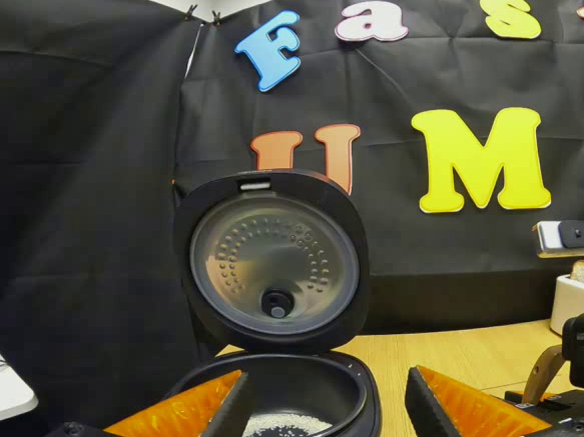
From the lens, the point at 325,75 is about 81.2 cm away.
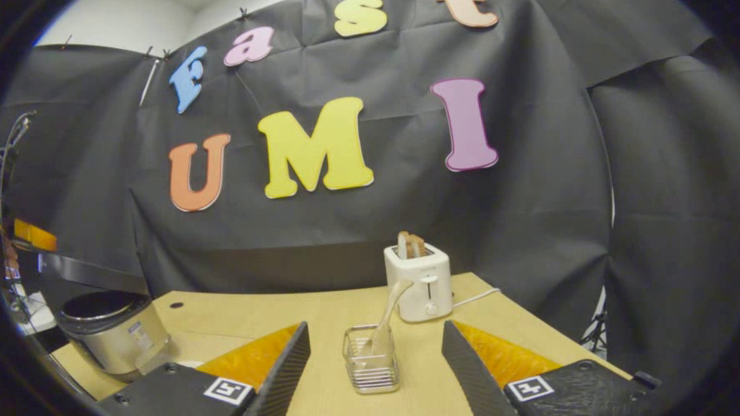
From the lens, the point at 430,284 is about 51.7 cm away.
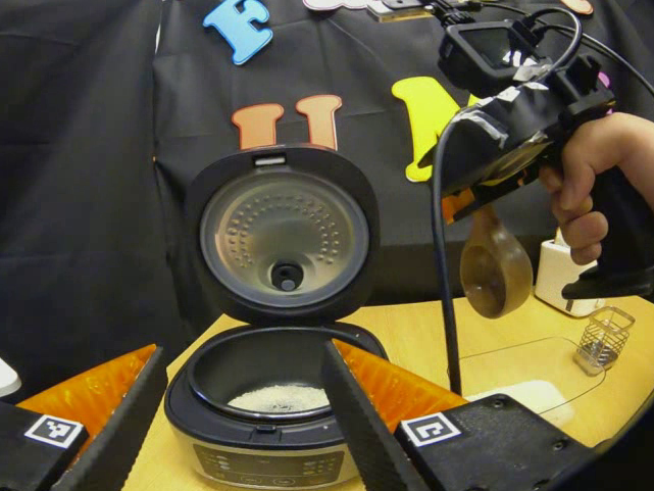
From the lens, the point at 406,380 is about 11.4 cm away.
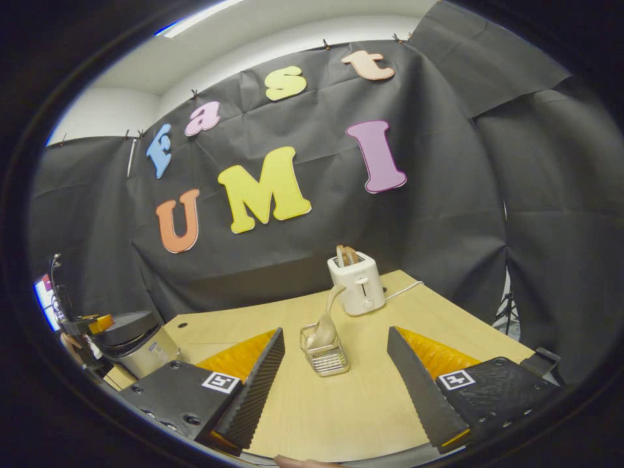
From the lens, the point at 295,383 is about 30.7 cm away.
